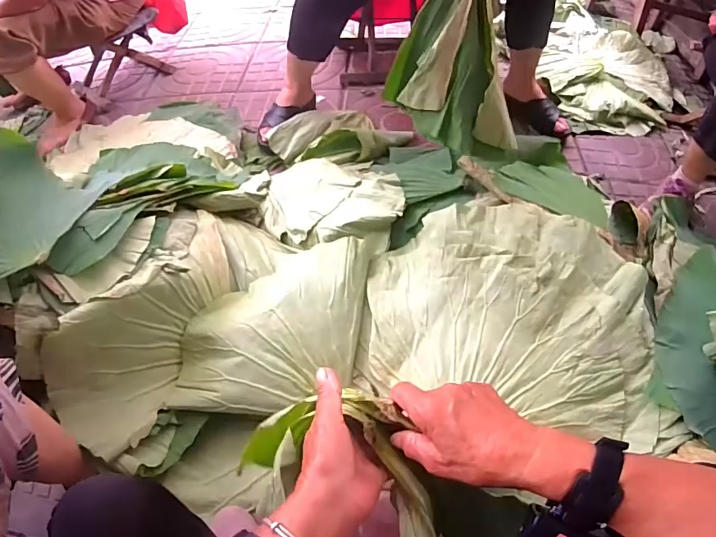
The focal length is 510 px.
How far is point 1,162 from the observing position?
0.68 meters

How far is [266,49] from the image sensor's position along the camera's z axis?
1.45m

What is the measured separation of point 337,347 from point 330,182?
1.042 feet

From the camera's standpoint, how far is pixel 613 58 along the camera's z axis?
1.42 m

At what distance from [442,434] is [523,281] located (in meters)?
0.46

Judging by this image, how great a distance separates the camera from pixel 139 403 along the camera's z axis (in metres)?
0.71

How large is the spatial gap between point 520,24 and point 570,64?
14.91 inches

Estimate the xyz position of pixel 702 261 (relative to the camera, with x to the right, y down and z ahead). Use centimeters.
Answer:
(65.8, -2.0, 80.0)

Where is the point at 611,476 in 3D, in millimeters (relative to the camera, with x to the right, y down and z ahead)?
(170, 137, 284)

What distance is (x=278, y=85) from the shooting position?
1330 millimetres

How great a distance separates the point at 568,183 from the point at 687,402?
0.47m

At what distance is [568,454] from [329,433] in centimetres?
16.8

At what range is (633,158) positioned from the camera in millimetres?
1156

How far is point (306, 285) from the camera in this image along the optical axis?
78.7 centimetres

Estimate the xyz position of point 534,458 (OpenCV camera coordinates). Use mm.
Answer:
(119, 127, 306)

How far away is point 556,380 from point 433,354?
192mm

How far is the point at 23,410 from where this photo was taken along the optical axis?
469mm

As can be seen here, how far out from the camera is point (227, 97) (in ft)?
4.30
